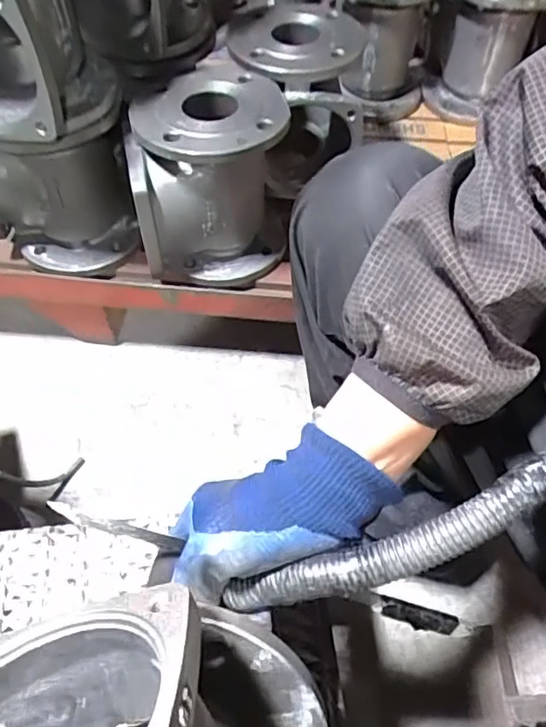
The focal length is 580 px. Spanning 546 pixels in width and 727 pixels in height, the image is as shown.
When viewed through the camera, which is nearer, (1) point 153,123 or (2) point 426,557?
(2) point 426,557

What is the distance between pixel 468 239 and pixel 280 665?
0.792 ft

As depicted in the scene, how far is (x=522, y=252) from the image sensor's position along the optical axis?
0.871 ft

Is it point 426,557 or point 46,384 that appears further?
point 46,384

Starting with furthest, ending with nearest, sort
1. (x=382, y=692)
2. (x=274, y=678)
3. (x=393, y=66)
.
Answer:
(x=393, y=66) > (x=382, y=692) > (x=274, y=678)

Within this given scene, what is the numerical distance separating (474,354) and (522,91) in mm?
128

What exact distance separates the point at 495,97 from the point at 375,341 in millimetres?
134

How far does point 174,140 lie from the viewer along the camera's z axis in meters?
0.603

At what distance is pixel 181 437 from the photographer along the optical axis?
77.1cm

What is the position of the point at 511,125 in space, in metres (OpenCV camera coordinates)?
(0.117, -0.116, 0.282)

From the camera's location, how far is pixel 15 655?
0.288 meters

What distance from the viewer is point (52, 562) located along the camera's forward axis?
464 millimetres

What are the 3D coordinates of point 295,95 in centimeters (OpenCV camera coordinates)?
(2.8, -33.3, 71.5)

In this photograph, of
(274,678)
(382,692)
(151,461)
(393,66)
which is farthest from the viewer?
(393,66)

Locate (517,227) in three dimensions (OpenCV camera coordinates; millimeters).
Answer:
(114, -63, 269)

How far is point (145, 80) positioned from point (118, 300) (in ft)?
0.879

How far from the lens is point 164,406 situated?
31.21 inches

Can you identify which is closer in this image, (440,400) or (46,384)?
(440,400)

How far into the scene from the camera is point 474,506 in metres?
0.282

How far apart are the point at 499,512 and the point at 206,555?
14.7 cm

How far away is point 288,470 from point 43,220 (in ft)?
1.897

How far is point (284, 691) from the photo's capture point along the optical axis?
12.16 inches

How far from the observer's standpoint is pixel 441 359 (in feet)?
0.912
